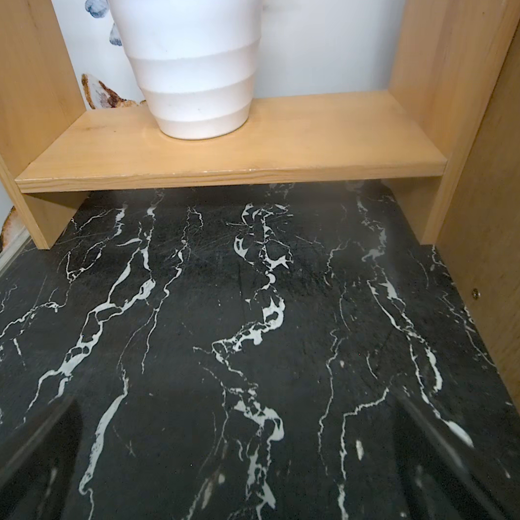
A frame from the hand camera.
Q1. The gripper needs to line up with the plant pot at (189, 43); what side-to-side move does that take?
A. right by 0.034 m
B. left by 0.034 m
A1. B

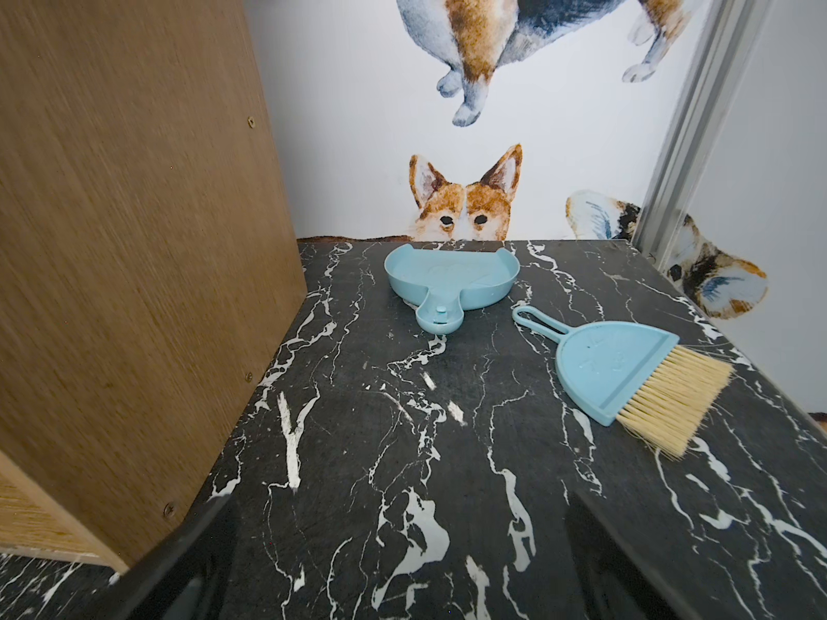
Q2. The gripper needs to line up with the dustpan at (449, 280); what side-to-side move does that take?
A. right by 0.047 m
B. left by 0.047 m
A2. A

